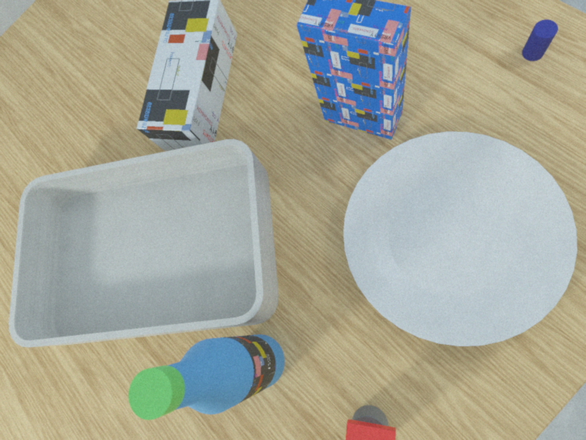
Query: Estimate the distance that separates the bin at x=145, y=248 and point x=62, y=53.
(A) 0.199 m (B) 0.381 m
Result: (B) 0.381 m
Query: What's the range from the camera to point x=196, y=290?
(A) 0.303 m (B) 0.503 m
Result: (B) 0.503 m
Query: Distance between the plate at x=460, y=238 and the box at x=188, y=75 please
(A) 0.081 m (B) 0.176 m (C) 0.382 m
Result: (C) 0.382 m
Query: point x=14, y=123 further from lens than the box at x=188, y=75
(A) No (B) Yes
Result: (B) Yes
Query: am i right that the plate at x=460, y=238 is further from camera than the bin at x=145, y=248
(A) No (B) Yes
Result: (A) No
